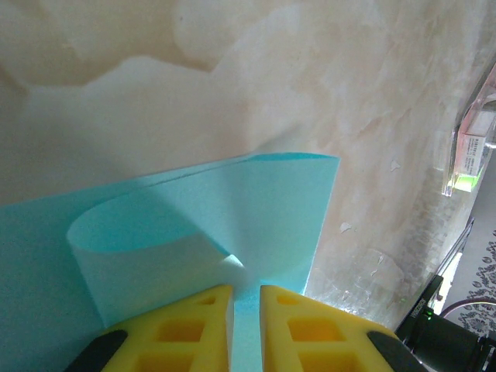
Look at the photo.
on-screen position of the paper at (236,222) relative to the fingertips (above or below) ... above
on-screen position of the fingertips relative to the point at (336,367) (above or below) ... above
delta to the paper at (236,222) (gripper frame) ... left by 0.3 cm, up by 2.6 cm, forward by 0.3 cm
